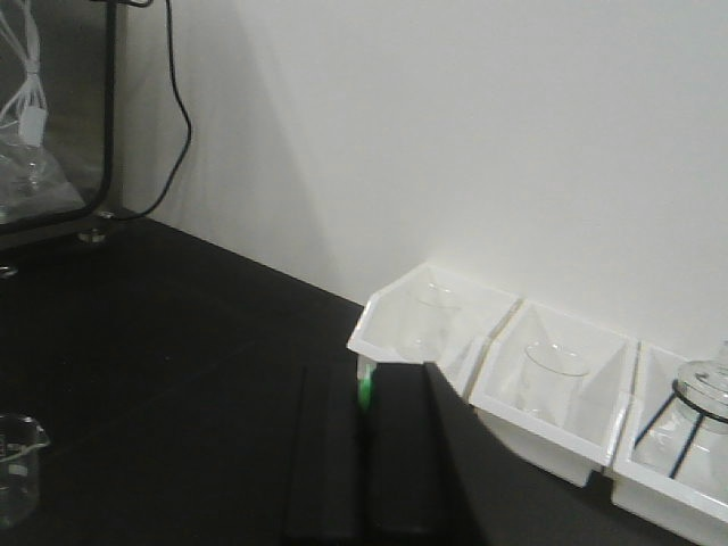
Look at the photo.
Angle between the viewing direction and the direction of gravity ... 68°
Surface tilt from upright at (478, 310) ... 25°
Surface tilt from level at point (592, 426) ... 76°
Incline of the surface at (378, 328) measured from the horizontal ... 83°
